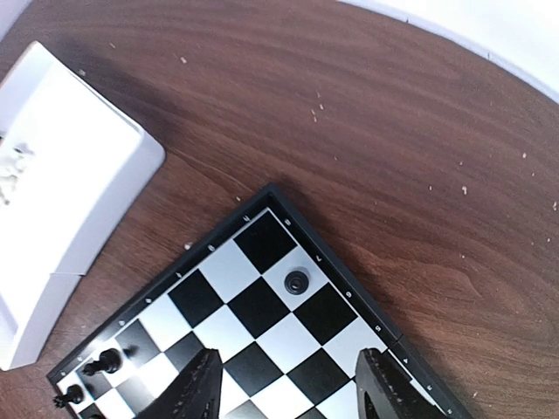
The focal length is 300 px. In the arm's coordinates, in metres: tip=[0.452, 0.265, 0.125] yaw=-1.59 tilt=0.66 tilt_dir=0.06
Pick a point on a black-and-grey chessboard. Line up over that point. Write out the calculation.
Black-and-grey chessboard: pixel (288, 346)
Going straight down, the gripper lands at: (297, 324)
Offset right in the picture ≈ -0.007 m
Offset up in the picture ≈ -0.015 m
Picture right, in the arm's axes = (cos(yaw), sin(yaw)) = (cos(-1.59), sin(-1.59)) = (-0.019, -1.000)
Picture up, in the arm's axes = (-sin(yaw), cos(yaw)) = (1.000, -0.019)
Move = offset right * picture right + offset up * picture up = -0.007 * (-0.019, -1.000) + (-0.015) * (1.000, -0.019) = (-0.015, 0.007) m
Goal = tip + move = (0.452, 0.265) + (-0.015, 0.007) = (0.437, 0.272) m
Distance to move = sqrt((-0.015)^2 + 0.007^2) = 0.017 m
Lined up already (within 0.02 m)? 0.017 < 0.02, so yes
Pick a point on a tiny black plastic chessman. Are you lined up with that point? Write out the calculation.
Tiny black plastic chessman: pixel (109, 362)
Going straight down, the gripper lands at: (297, 324)
Offset right in the picture ≈ -0.141 m
Offset up in the picture ≈ -0.040 m
Picture right, in the arm's axes = (cos(yaw), sin(yaw)) = (cos(-1.59), sin(-1.59)) = (-0.019, -1.000)
Picture up, in the arm's axes = (-sin(yaw), cos(yaw)) = (1.000, -0.019)
Move = offset right * picture right + offset up * picture up = -0.141 * (-0.019, -1.000) + (-0.040) * (1.000, -0.019) = (-0.037, 0.142) m
Goal = tip + move = (0.452, 0.265) + (-0.037, 0.142) = (0.415, 0.407) m
Distance to move = sqrt((-0.037)^2 + 0.142^2) = 0.147 m
Lined up (within 0.02 m)? 0.147 >= 0.02, so no
